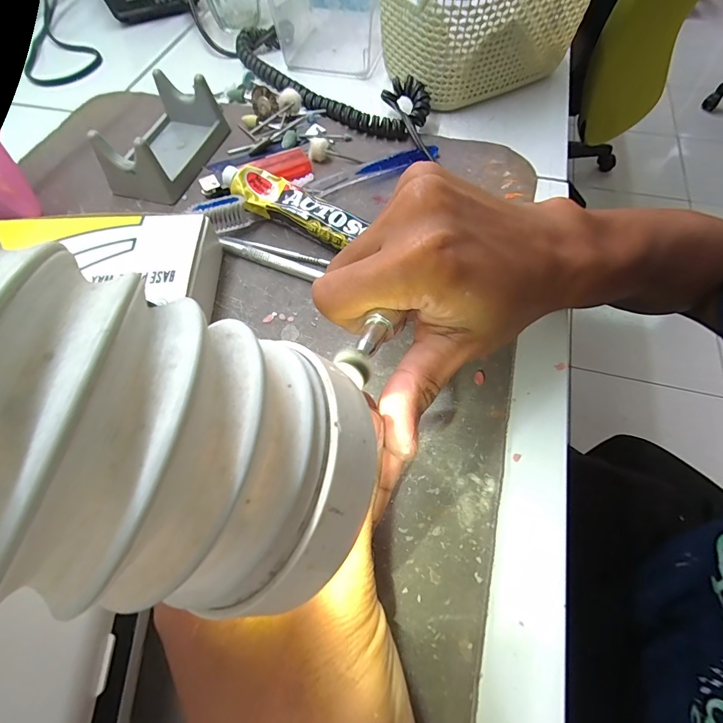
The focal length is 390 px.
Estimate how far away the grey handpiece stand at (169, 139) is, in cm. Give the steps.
Opposite edges: (109, 187), (211, 91)
True size ≈ 10.4 cm
Size in the image = √((211 − 109)² + (187 − 91)²) = 140 px
Distance = focal length × true size ÷ size in the image = 390 × 10.4 ÷ 140 = 29.0 cm
